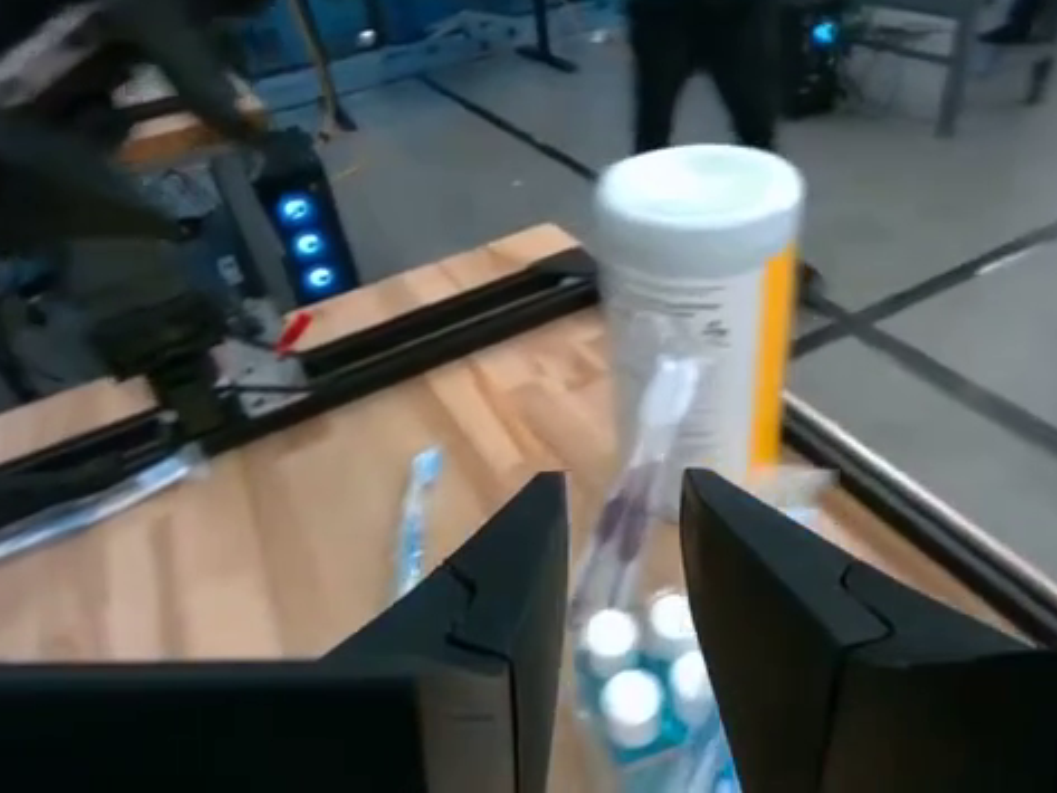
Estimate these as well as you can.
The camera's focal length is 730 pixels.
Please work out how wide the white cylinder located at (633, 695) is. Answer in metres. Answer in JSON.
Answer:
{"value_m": 0.022}
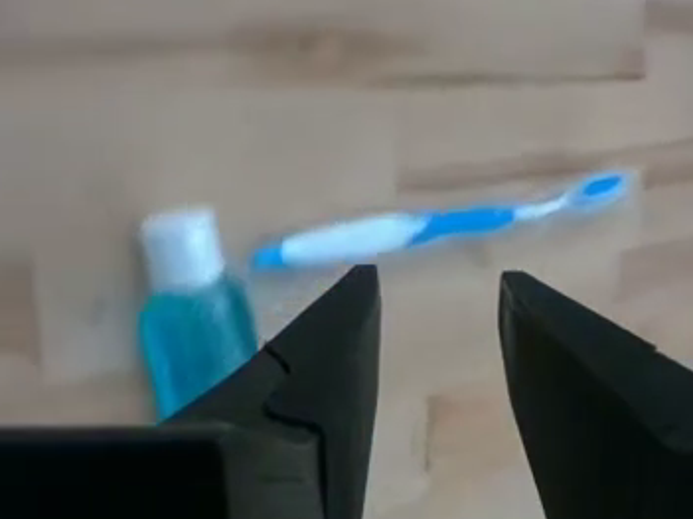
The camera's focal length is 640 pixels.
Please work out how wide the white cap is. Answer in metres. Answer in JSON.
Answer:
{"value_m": 0.023}
